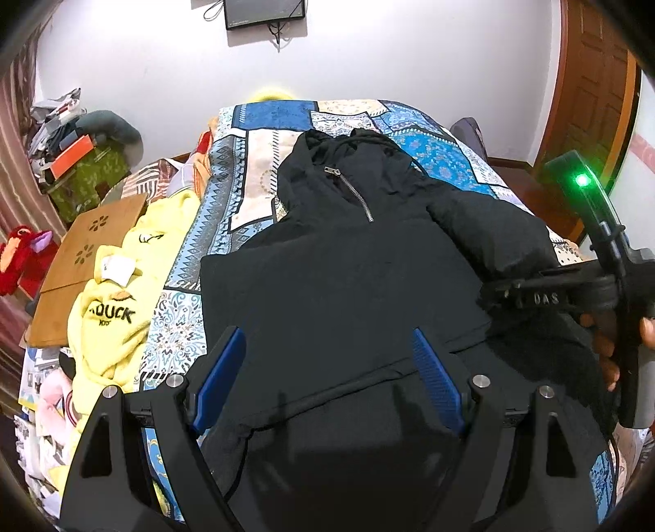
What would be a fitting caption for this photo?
A hand-held gripper hovers over a dark garment spread on a bed in a cluttered room.
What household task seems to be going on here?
Folding clothes on a bed
Give the depth of the black hoodie at pixel <348, 278> relative to the camera.
27 cm, roughly.
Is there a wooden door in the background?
Yes, there is a brown wooden door at the upper right.
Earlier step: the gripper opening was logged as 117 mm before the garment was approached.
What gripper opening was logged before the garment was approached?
117 mm
